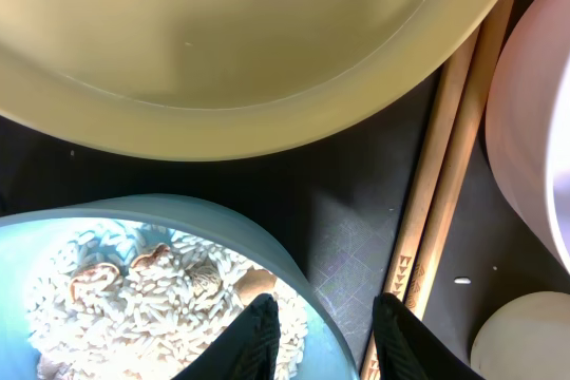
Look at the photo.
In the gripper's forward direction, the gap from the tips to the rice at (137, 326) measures 0.7 cm.
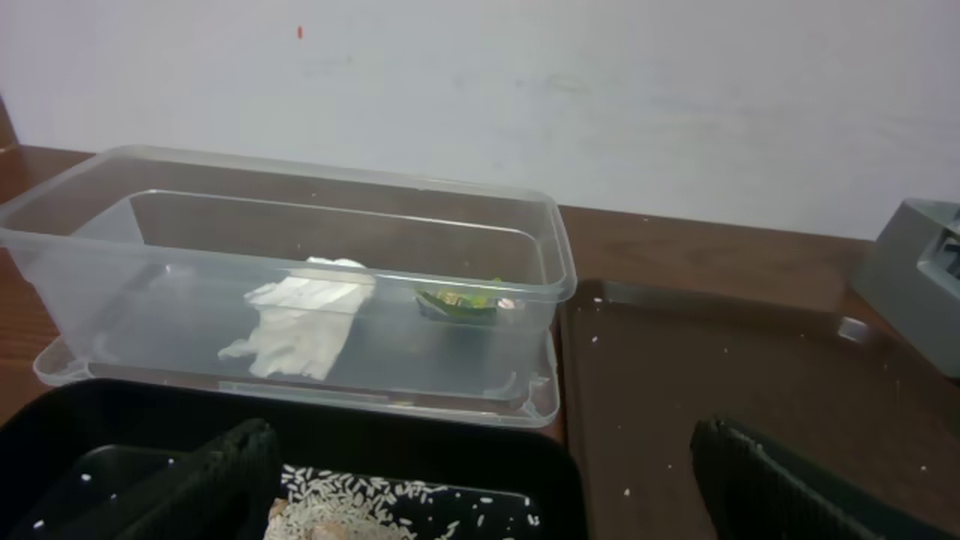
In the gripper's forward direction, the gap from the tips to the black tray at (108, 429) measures 12.4 cm.
